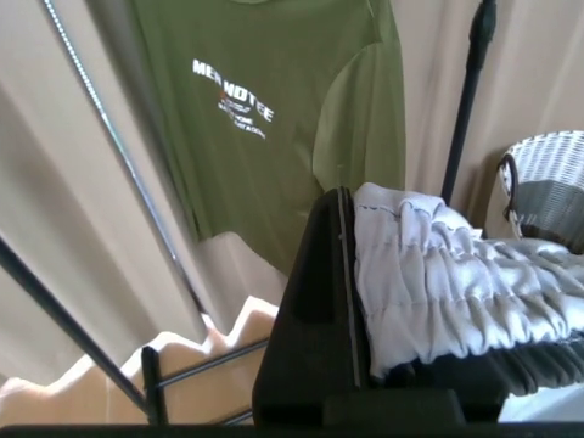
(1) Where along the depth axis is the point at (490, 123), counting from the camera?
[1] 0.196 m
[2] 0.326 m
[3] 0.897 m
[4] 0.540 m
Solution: [3]
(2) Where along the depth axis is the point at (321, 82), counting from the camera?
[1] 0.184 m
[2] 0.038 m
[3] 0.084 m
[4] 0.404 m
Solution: [4]
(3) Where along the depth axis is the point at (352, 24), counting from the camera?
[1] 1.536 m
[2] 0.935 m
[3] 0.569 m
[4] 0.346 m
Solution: [4]
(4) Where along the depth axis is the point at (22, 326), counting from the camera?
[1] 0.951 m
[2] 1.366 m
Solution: [1]
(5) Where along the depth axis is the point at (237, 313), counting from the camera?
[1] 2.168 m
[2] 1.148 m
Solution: [2]
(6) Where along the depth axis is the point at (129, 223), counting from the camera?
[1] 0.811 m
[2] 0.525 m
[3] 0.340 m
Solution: [1]
